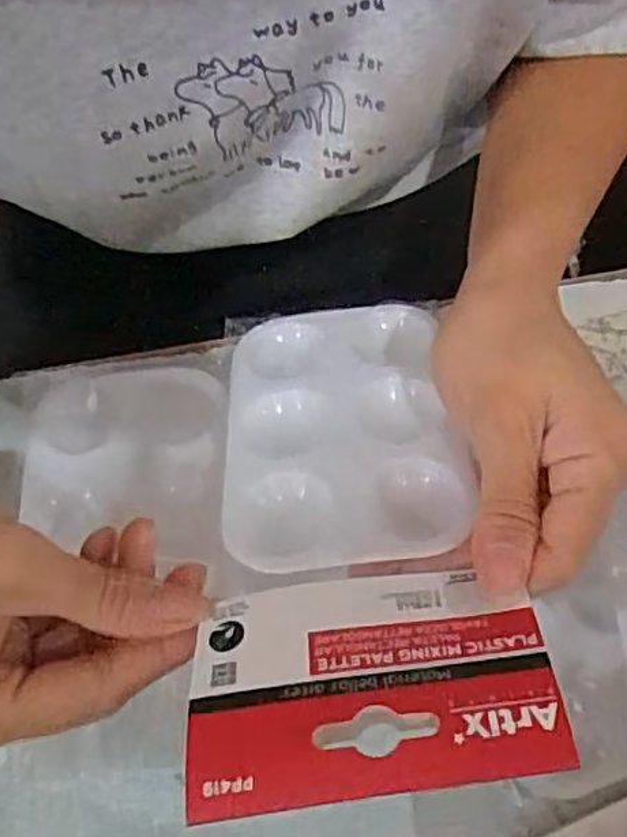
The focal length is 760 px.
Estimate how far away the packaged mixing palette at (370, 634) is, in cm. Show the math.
Edge pixels: (382, 305), (382, 795)
Physical size ≈ 16.5 cm
Apparent size = 795 − 305 = 490 px
Distance = focal length × physical size ÷ apparent size = 760 × 16.5 ÷ 490 = 25.6 cm
